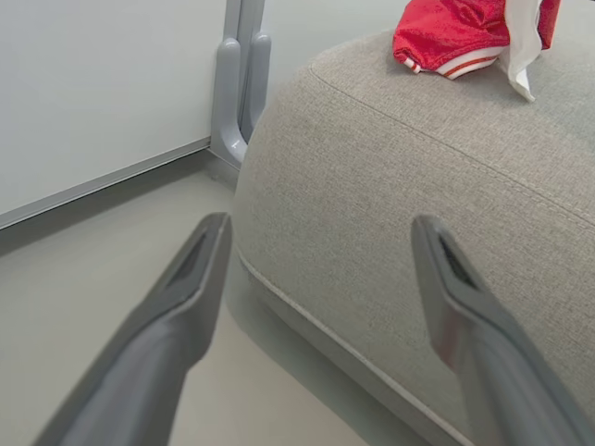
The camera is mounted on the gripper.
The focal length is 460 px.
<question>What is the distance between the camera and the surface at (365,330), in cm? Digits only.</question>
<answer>40.5</answer>
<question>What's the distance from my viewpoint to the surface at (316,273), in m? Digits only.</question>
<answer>0.415</answer>
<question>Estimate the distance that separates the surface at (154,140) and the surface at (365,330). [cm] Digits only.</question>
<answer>41.6</answer>
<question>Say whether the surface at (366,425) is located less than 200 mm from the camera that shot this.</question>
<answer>Nope</answer>
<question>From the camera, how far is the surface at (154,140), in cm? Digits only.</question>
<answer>64.2</answer>
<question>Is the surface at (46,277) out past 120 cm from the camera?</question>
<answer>Nope</answer>
